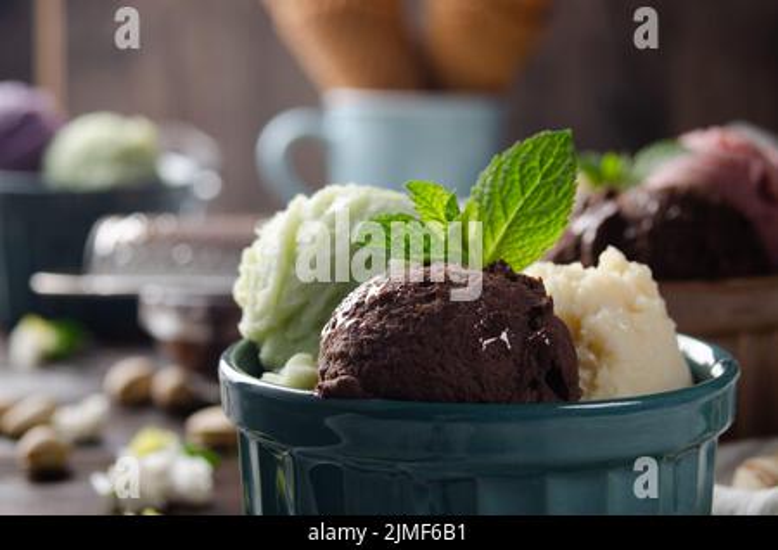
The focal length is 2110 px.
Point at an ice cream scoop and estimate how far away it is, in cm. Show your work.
Pixel: (448, 339)
Edge pixels: (324, 339), (573, 346)
Span in pixels = √((573 - 324)² + (346 - 339)²) = 249 px
Actual span ≈ 4.8 cm
Depth = focal length · actual span / span in pixels = 2110 · 4.8 / 249 = 40.7 cm
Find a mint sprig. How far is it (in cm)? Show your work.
Pixel: (498, 204)
Edge pixels: (360, 244), (574, 177)
Span in pixels = √((574 - 360)² + (244 - 177)²) = 224 px
Actual span ≈ 4.6 cm
Depth = focal length · actual span / span in pixels = 2110 · 4.6 / 224 = 43.3 cm
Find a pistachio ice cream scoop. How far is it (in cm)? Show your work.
Pixel: (279, 274)
Edge pixels: (260, 358), (353, 185)
Span in pixels = √((353 - 260)² + (358 - 185)²) = 196 px
Actual span ≈ 4.2 cm
Depth = focal length · actual span / span in pixels = 2110 · 4.2 / 196 = 45.2 cm
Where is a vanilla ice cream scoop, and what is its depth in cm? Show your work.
Pixel: (616, 326)
Edge pixels: (573, 263), (661, 390)
Span in pixels = √((661 - 573)² + (390 - 263)²) = 155 px
Actual span ≈ 3.2 cm
Depth = focal length · actual span / span in pixels = 2110 · 3.2 / 155 = 43.6 cm
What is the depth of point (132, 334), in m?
0.791
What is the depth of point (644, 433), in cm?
40.1
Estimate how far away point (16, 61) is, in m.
1.139
